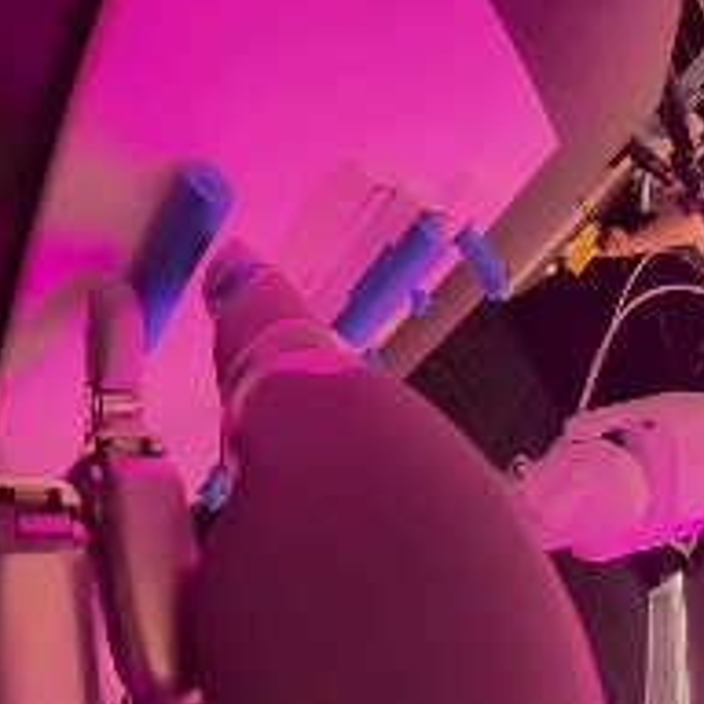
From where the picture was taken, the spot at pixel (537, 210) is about 54.1 cm away.
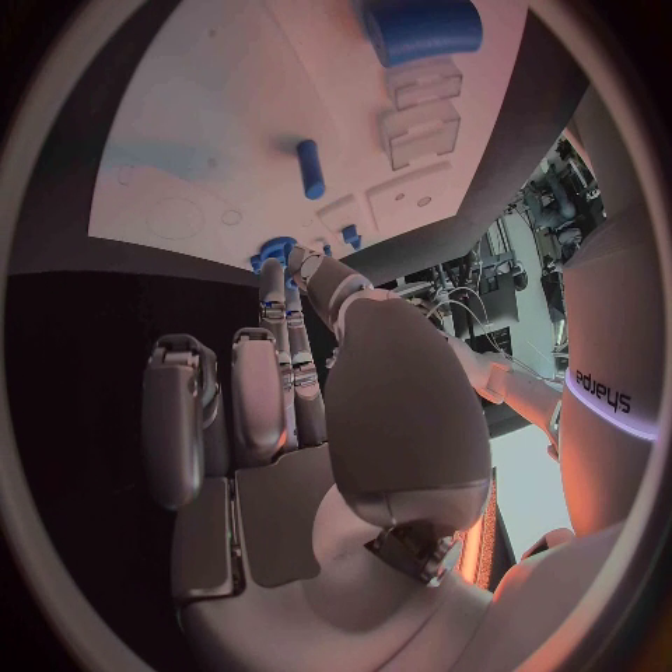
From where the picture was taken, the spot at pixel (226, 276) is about 31.0 cm away.
